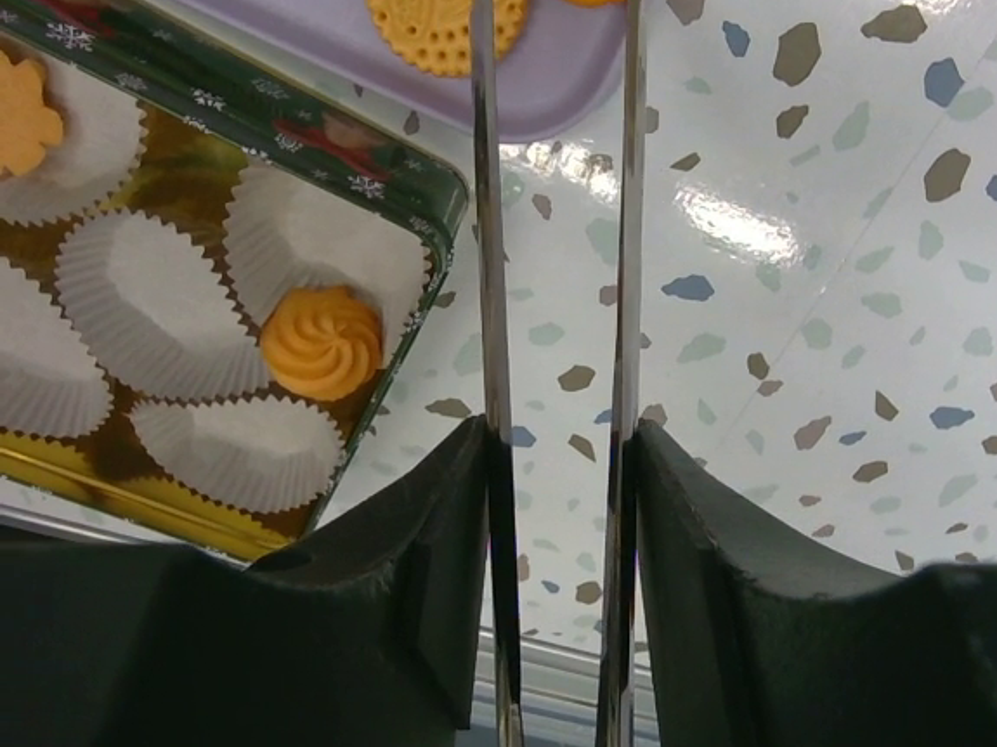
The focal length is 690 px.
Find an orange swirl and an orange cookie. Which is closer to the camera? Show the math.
Orange swirl: at (321, 337), depth: about 23.8 cm
Orange cookie: at (28, 123), depth: about 21.2 cm
Depths: 21.2 < 23.8
Closer to the camera: orange cookie
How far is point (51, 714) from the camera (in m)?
0.029
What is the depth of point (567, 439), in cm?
30.5
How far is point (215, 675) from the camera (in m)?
0.040
